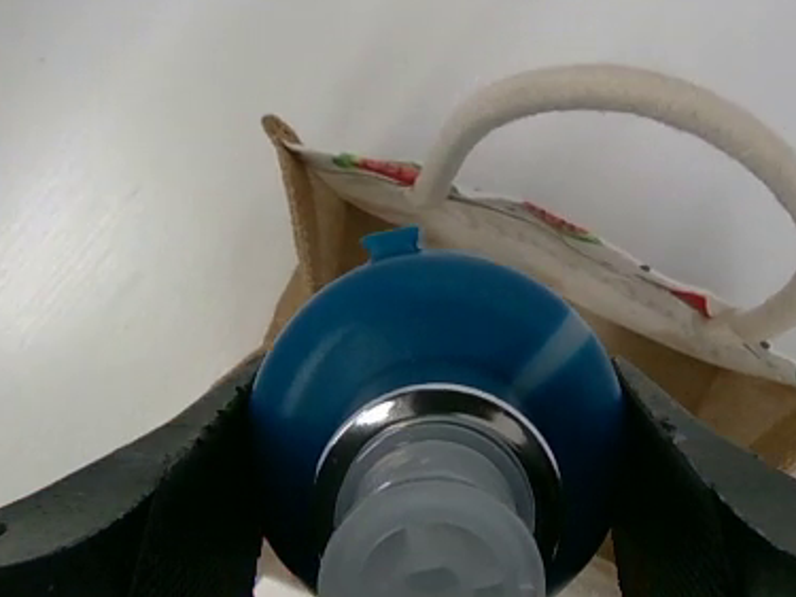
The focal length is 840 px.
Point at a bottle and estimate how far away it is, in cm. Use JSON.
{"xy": [434, 406], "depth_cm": 10.1}
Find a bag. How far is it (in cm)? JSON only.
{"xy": [614, 292], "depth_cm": 30.4}
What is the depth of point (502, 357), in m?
0.109
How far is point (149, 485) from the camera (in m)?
0.088
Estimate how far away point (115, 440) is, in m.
0.400
